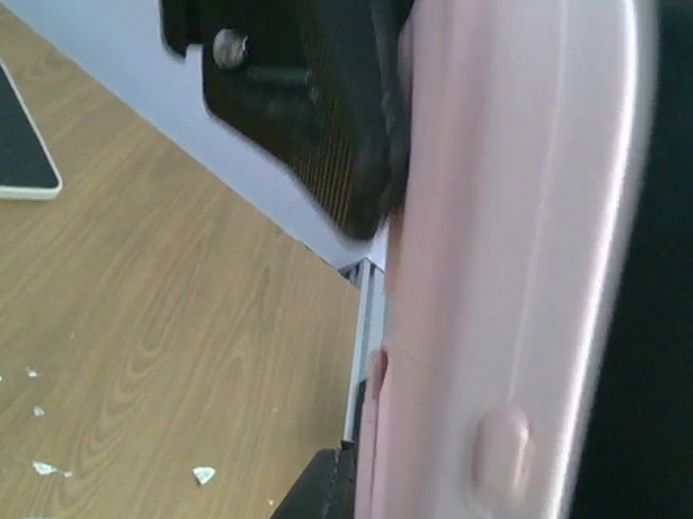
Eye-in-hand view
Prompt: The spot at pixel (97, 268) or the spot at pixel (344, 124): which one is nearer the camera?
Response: the spot at pixel (344, 124)

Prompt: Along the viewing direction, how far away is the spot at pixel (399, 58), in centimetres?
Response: 7.3 centimetres

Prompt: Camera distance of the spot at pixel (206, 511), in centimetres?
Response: 42.0 centimetres

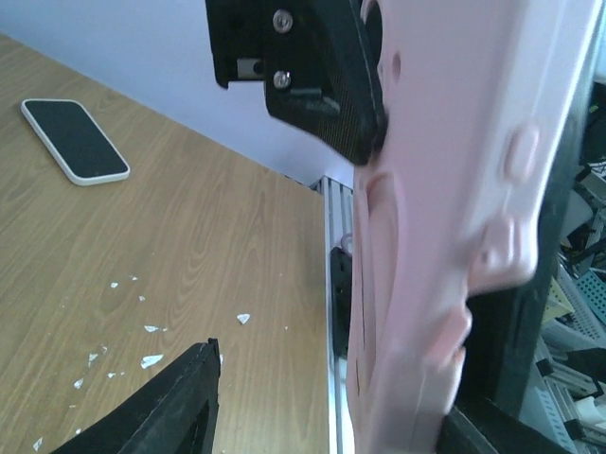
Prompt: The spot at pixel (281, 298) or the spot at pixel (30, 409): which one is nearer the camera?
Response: the spot at pixel (30, 409)

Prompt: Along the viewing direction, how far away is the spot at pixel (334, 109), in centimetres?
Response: 11.1 centimetres

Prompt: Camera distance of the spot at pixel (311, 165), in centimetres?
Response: 75.9 centimetres

